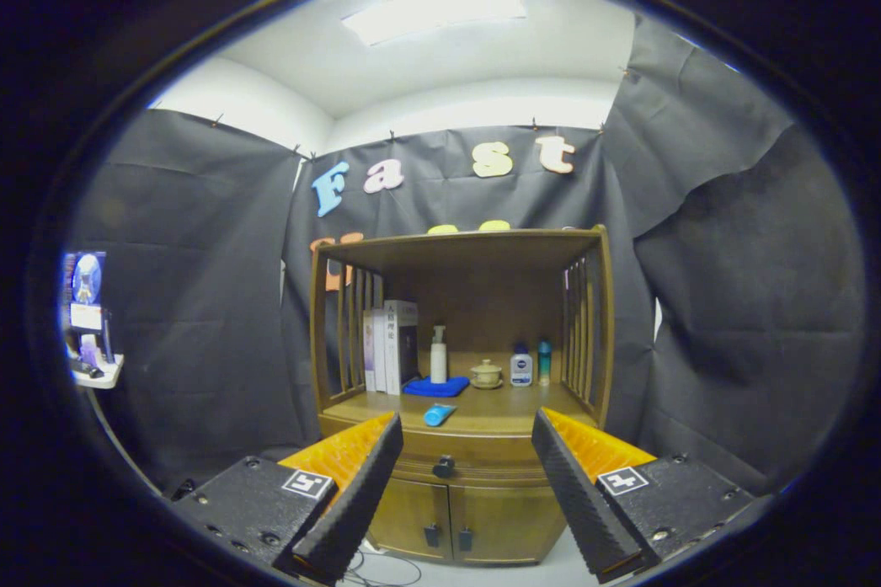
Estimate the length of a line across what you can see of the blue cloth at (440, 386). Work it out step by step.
True size ≈ 15.9 cm
Endpoints: (403, 388), (466, 386)
Apparent size = √((466 - 403)² + (388 - 386)²) = 63 px
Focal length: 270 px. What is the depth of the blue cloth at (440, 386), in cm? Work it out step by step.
Depth = focal length · true size / apparent size = 270 · 15.9 / 63 = 68.1 cm
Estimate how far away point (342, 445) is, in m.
0.097
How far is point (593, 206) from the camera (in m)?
1.081
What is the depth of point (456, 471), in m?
0.397
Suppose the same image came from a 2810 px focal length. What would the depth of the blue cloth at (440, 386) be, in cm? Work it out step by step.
Depth = focal length · true size / apparent size = 2810 · 15.9 / 63 = 709.2 cm
